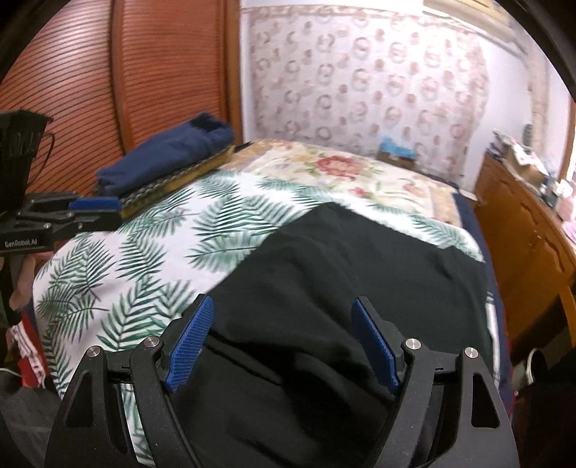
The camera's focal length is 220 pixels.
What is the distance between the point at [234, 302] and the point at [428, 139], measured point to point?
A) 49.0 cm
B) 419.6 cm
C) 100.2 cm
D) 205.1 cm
D
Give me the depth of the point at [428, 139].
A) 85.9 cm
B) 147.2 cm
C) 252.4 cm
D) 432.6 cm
B
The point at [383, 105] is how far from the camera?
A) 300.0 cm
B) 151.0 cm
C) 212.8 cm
B
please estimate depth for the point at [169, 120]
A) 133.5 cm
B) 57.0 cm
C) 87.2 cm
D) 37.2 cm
C
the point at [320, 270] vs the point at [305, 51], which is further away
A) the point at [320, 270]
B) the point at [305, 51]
B
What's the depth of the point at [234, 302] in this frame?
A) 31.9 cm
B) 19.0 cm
B
